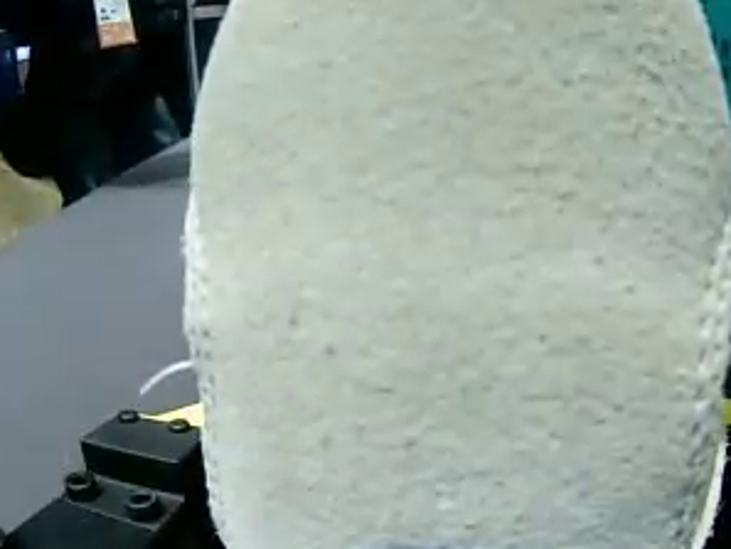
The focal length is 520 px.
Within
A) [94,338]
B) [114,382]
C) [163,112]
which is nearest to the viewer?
[114,382]

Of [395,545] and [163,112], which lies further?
[163,112]

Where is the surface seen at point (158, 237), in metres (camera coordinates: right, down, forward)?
(-0.130, -0.019, 0.309)

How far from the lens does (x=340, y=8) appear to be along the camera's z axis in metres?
0.050

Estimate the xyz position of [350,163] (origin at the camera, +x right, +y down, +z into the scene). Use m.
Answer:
(-0.002, -0.011, 0.051)

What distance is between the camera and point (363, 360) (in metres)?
0.052

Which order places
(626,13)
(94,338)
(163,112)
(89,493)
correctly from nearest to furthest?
(626,13) → (89,493) → (94,338) → (163,112)

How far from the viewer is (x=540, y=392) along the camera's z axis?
4.8cm

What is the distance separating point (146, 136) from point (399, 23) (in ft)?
4.568

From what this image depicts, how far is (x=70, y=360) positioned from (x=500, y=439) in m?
0.204

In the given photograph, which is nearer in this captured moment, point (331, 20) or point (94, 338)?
point (331, 20)

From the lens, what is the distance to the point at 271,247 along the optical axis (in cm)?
5.5

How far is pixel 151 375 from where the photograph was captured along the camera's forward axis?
18.6 cm

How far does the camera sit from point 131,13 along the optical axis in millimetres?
1125

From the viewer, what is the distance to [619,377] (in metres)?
0.047

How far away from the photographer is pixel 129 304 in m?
0.237

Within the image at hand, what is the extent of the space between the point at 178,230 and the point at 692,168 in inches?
12.29

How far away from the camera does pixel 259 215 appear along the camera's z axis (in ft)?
0.184

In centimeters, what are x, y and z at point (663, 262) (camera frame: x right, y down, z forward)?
(3.0, -0.1, 4.6)

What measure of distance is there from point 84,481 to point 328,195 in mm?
64

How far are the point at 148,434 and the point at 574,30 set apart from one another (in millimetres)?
91

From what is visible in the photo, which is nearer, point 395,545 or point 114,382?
point 395,545

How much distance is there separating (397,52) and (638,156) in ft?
0.086
